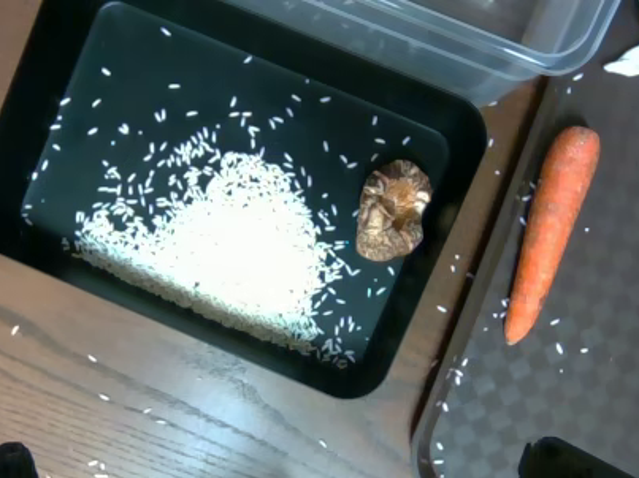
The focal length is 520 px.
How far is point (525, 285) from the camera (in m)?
0.32
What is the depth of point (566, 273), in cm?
32.7
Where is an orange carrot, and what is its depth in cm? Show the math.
Pixel: (573, 155)
Endpoints: (510, 344), (582, 126)
Size in the image = sqrt((582 - 510)**2 + (344 - 126)**2) = 230 px
Actual size ~ 13.7 cm
Distance = focal length * actual size / size in the image = 520 * 13.7 / 230 = 31.0 cm
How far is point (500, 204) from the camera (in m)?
0.33
